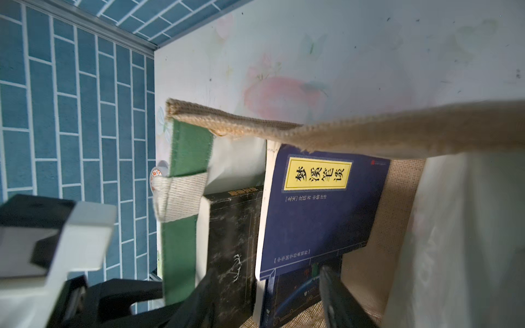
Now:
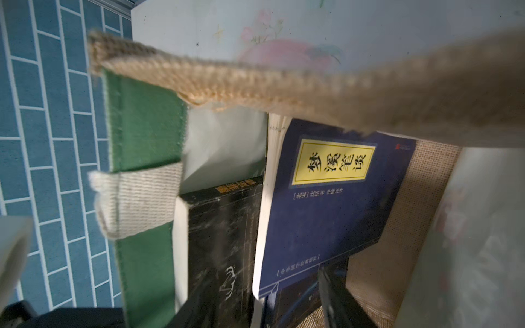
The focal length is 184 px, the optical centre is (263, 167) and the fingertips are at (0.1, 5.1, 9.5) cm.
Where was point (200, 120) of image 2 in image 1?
[220, 144]
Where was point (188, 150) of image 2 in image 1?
[211, 164]
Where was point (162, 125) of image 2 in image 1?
[198, 148]
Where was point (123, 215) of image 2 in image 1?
[169, 205]
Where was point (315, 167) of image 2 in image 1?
[301, 177]
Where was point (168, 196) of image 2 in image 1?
[196, 195]
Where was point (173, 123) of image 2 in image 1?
[204, 146]
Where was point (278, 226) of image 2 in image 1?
[274, 222]
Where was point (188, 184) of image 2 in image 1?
[209, 188]
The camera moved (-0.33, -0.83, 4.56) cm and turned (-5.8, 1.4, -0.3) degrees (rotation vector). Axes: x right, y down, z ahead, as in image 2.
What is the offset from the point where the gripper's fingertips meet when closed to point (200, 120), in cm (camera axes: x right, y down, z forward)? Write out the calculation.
Match in image 1: (220, 144)
Lens distortion: small
Corrected for the turn = (220, 144) rotated by (5.8, -1.4, 0.3) degrees = (215, 124)
Disparity in x = 215 − 200 = 15 px
Pixels from centre = 215 − 263 = -48 px
Depth = (focal length × move right − pixels from centre × move ahead) ÷ disparity = (184 × (-0.33) − (-48) × 4.56) ÷ 15 = (-60.72 − (-218.88)) ÷ 15 = 158.16 ÷ 15 = 10.5 cm
Right of the camera ≈ -3.6 cm
Down from the camera ≈ -2.5 cm
From the fingertips = (right, down, depth) − fingertips = (-3.6, -2.5, 10.5) − (0.1, 5.1, 9.5) = (-3.7, -7.6, 1.0) cm
Would closing now pinch that exact spot? no
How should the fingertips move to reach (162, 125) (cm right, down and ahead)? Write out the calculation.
Match in image 1: (198, 148)
Lens distortion: small
Corrected for the turn = (198, 148) rotated by (5.8, -1.4, 0.3) degrees = (192, 128)
Disparity in x = 192 − 162 = 30 px
Pixels from centre = 192 − 263 = -71 px
Depth = (focal length × move right − pixels from centre × move ahead) ÷ disparity = (184 × (-0.33) − (-71) × 4.56) ÷ 30 = (-60.72 − (-323.76)) ÷ 30 = 263.04 ÷ 30 = 8.8 cm
Right of the camera = (x − centre x) × depth ÷ focal length = (162 − 263) × 8.8 ÷ 184 = -4.8 cm
Down from the camera = (y − centre y) × depth ÷ focal length = (125 − 167) × 8.8 ÷ 184 = -2.0 cm
From the fingertips = (right, down, depth) − fingertips = (-4.8, -2.0, 8.8) − (0.1, 5.1, 9.5) = (-4.9, -7.1, -0.7) cm
Would closing now pinch that exact spot? no
